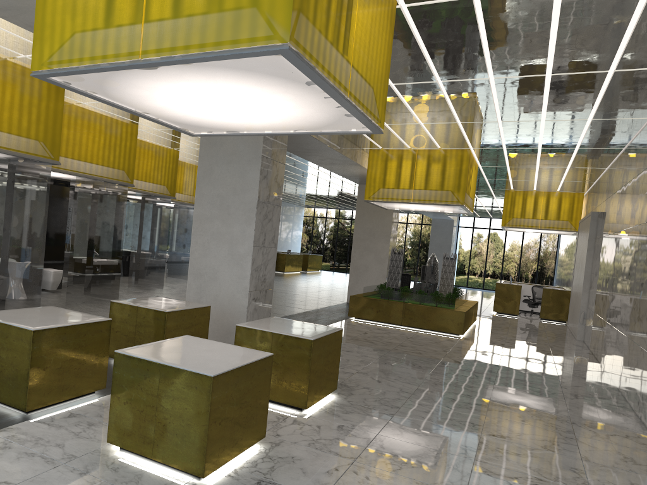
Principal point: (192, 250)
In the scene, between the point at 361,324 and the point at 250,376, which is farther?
the point at 361,324

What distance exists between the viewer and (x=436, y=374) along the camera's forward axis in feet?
37.8

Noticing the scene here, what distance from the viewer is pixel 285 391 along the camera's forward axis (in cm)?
815

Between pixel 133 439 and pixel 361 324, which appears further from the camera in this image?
pixel 361 324

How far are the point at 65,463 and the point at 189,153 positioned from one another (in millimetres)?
18942

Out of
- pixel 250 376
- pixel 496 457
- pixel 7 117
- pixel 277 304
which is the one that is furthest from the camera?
pixel 277 304

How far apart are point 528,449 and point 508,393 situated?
3399mm

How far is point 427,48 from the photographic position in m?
8.82

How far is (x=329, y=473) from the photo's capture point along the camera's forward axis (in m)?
6.06

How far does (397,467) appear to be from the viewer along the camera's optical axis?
21.1 feet

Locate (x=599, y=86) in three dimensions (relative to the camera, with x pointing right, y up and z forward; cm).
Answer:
(746, 300, 987)

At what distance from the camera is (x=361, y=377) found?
10.6m

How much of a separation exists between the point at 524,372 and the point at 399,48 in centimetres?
839

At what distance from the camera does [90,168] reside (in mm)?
16141

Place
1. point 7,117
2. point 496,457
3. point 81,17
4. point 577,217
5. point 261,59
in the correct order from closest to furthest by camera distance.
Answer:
point 261,59, point 81,17, point 496,457, point 7,117, point 577,217

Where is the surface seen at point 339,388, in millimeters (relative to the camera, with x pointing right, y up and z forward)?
(2633, -2479, 9683)

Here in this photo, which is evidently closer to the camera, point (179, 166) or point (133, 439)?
point (133, 439)

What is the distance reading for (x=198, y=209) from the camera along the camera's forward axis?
41.4 feet

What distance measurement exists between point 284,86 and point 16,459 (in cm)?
481

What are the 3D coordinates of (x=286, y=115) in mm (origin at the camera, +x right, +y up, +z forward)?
(1206, 1720, 6877)

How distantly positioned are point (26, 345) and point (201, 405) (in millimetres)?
2603

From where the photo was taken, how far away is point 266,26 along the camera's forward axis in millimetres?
4501

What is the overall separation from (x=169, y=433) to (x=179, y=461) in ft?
0.99
